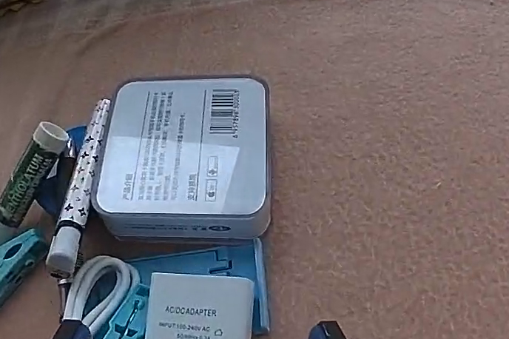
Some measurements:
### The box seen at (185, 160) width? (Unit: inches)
~2.6 in

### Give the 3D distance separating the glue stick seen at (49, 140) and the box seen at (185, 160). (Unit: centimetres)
~6.5 cm

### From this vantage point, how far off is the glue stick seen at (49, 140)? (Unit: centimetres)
~19.4 cm

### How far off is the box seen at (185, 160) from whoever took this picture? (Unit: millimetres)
~177 mm

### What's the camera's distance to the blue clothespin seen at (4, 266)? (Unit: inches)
~7.9 in

